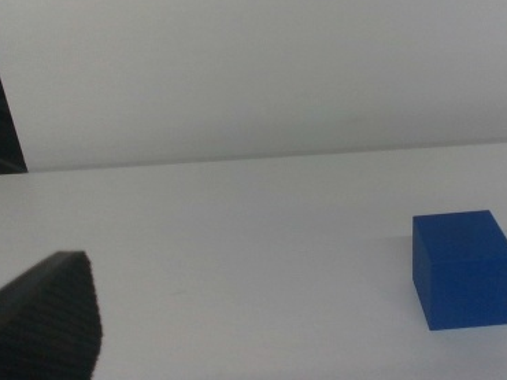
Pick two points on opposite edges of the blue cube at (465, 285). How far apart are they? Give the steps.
Actual size ≈ 6.8 cm
Edges: (460, 212), (469, 326)
Size in pixels = √((469 - 460)² + (326 - 212)²) = 114 px
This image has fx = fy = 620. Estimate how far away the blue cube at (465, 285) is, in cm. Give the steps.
Distance = focal length × actual size / size in pixels = 620 × 6.8 / 114 = 37.0 cm
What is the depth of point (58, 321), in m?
0.10
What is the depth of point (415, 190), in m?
0.53
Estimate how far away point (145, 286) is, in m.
0.43
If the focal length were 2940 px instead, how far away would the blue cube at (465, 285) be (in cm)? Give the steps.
Distance = focal length × actual size / size in pixels = 2940 × 6.8 / 114 = 175.4 cm
